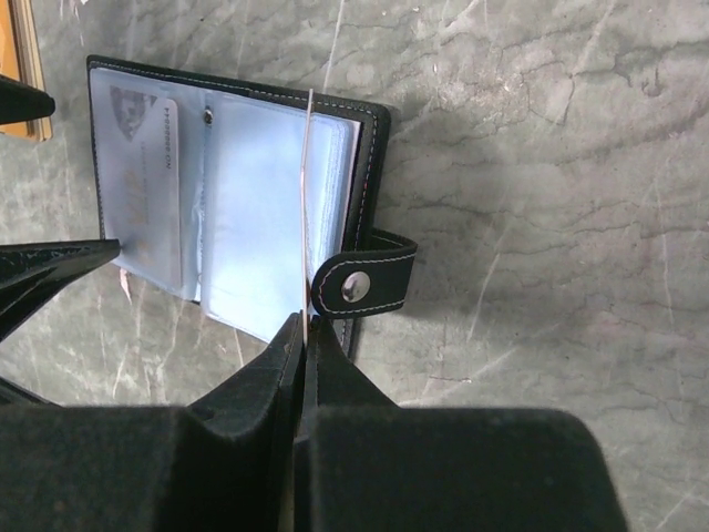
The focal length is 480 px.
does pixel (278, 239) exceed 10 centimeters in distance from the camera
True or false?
True.
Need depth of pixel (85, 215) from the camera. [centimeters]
26.1 centimeters.
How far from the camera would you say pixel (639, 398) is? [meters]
0.141 meters.
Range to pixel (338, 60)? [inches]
6.3 inches.
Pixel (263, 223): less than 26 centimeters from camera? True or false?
True.
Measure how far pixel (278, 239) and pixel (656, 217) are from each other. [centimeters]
11.8 centimeters.
